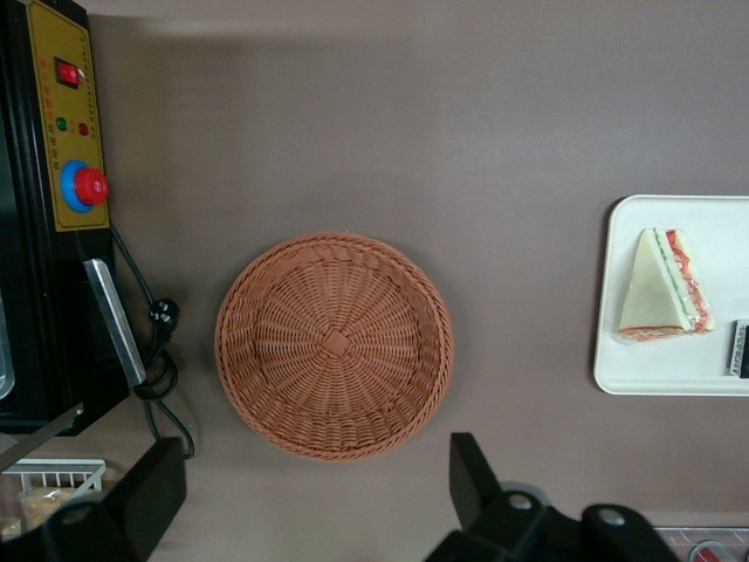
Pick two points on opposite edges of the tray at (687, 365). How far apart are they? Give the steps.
True span ≈ 26.7 cm
Edge pixels: (671, 196), (671, 393)
Span in the image = 393 − 196 = 197 px
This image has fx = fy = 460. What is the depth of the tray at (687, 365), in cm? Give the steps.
Depth = focal length × true span ÷ span in the image = 460 × 26.7 ÷ 197 = 62.3 cm
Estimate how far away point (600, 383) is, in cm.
61.3
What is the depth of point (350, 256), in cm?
56.3
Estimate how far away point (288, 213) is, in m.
0.580
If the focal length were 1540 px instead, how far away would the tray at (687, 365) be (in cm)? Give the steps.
Depth = focal length × true span ÷ span in the image = 1540 × 26.7 ÷ 197 = 208.7 cm
